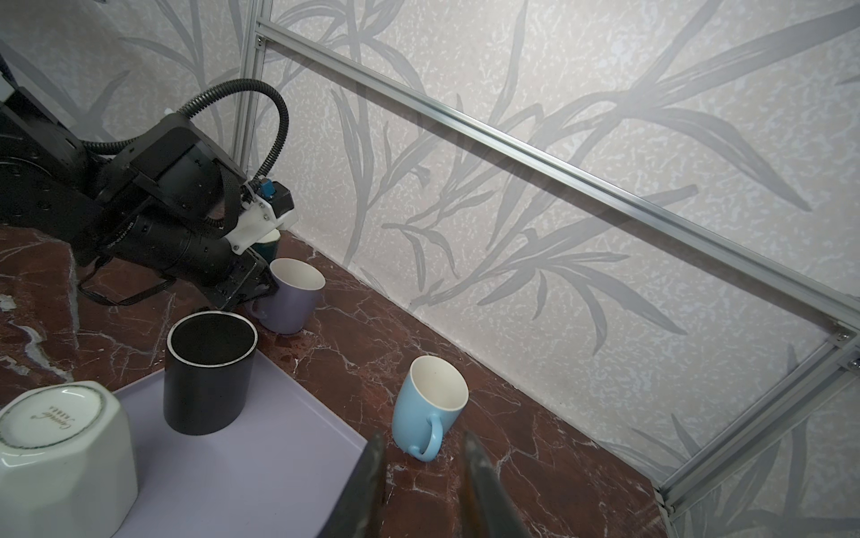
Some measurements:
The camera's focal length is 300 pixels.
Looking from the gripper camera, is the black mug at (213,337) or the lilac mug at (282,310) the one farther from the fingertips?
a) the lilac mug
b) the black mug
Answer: a
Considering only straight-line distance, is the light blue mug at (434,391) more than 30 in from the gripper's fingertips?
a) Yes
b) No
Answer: b
